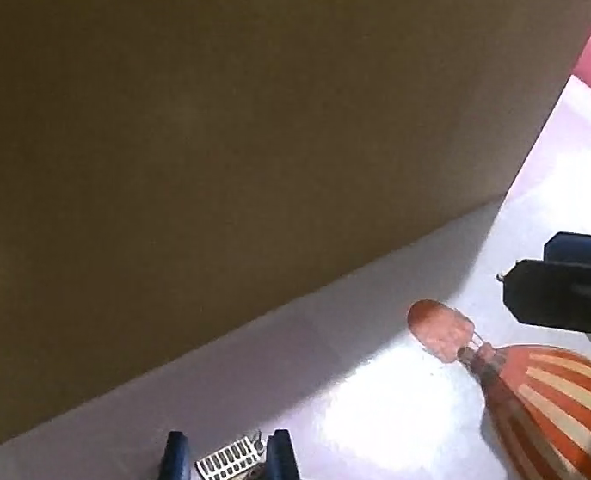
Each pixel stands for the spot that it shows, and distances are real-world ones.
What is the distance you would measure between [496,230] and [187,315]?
0.13 meters

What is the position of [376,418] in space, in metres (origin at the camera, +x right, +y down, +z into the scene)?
(0.023, 0.048, 0.137)

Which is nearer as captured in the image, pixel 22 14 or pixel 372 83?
pixel 22 14

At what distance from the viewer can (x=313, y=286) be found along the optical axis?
157 millimetres

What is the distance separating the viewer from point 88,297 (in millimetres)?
95

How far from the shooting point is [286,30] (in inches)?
3.04

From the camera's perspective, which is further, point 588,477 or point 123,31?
point 588,477

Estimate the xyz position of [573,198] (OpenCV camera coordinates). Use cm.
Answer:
(12.5, -2.2, 21.6)

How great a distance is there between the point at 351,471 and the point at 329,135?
0.08 m

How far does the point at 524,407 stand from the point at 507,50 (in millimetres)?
102

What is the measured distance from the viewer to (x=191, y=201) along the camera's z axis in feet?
0.31

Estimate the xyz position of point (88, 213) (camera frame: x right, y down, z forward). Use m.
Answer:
(-0.033, -0.005, 0.080)

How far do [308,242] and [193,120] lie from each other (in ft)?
0.20

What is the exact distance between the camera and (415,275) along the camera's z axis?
173 millimetres

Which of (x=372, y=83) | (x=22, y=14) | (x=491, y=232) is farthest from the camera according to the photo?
(x=491, y=232)

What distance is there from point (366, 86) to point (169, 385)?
8.9 centimetres

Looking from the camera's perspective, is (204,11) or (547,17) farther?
(547,17)

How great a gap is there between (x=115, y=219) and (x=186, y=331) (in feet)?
0.17

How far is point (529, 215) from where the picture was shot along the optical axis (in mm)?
205

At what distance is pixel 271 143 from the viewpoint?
0.315 feet

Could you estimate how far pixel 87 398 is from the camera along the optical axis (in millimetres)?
124

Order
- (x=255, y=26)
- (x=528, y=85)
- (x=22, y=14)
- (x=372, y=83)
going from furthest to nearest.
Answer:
(x=528, y=85) > (x=372, y=83) > (x=255, y=26) > (x=22, y=14)

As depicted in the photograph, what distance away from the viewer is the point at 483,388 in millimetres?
148
